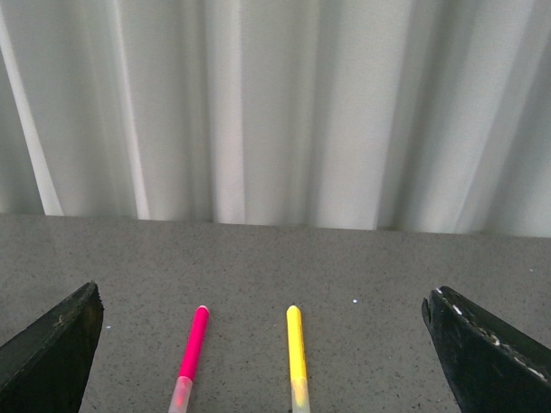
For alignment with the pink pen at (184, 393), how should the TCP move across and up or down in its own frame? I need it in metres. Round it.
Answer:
Left 0.05 metres / down 0.27 metres.
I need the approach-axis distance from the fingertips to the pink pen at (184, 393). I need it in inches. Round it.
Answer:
6 inches.
